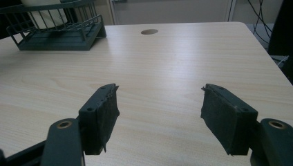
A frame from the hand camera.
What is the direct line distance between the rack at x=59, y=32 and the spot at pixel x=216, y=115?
Approximately 48.3 centimeters
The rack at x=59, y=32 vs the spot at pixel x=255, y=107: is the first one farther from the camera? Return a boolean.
True
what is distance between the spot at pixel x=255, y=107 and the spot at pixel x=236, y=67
Approximately 9.6 centimeters
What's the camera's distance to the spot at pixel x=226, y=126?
Approximately 7.2 centimeters
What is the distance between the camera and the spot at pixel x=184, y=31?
Approximately 42.5 centimeters
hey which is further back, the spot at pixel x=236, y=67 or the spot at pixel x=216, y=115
The spot at pixel x=236, y=67
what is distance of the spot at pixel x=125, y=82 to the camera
Approximately 24.9 centimeters
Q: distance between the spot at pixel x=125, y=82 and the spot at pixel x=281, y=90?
Approximately 22.4 centimeters
